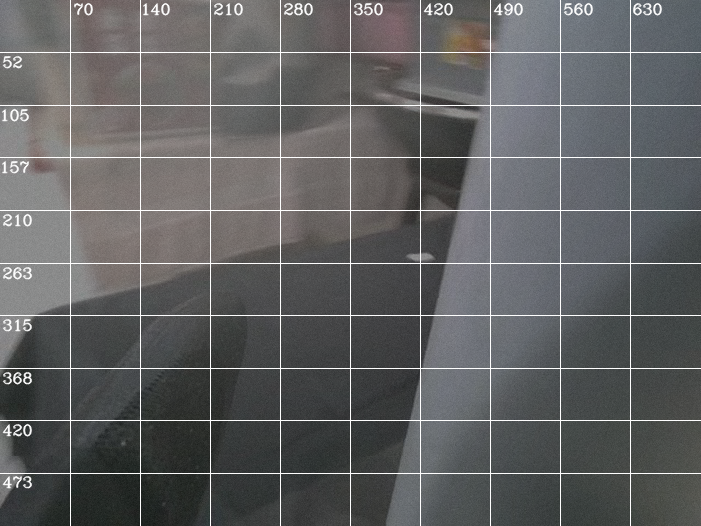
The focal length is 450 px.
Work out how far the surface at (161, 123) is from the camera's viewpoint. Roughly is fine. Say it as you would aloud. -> Six hundred fifty-four millimetres.
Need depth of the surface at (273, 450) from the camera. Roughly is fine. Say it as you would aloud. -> Two hundred twenty millimetres.
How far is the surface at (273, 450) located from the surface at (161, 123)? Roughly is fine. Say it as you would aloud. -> Five hundred seventy-eight millimetres.
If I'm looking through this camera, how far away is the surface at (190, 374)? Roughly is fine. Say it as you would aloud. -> Sixty-nine millimetres.
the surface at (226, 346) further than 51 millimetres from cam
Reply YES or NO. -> YES.
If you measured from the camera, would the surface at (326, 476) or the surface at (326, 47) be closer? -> The surface at (326, 476).
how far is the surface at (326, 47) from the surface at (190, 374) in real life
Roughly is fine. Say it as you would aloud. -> Eight hundred seventy-seven millimetres.
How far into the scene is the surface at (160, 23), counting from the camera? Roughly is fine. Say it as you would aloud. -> Five hundred ninety-three millimetres.
